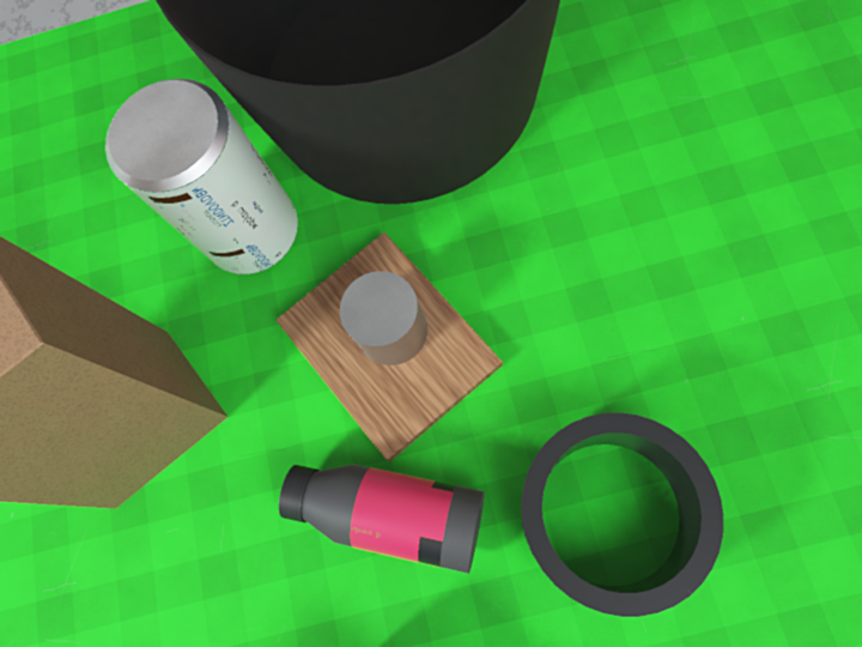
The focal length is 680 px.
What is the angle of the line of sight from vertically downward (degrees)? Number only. 18
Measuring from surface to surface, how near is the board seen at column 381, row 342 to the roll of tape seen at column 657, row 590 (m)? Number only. 0.05
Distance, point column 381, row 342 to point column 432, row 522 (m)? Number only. 0.10
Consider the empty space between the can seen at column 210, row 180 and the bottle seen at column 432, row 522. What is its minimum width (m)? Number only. 0.13
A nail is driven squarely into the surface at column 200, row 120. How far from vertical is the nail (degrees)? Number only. 0
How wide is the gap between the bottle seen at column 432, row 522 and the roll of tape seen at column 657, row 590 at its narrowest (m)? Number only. 0.02
